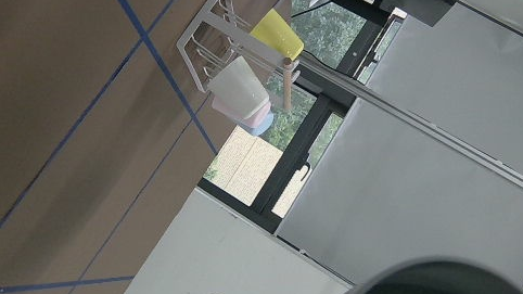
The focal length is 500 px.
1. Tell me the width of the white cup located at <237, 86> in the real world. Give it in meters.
0.084 meters
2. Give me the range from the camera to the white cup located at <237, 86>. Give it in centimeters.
78.2 centimeters
